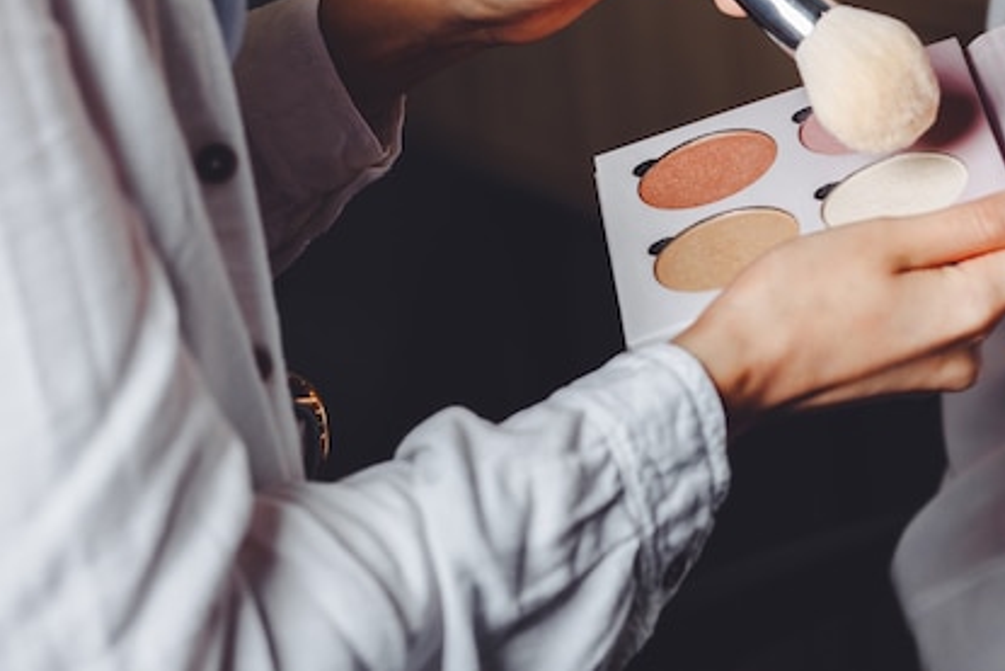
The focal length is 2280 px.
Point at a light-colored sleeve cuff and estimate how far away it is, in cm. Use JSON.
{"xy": [664, 466], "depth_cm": 70.4}
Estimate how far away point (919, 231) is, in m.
0.729
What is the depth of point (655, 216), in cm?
79.4
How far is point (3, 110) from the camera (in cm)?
58.4
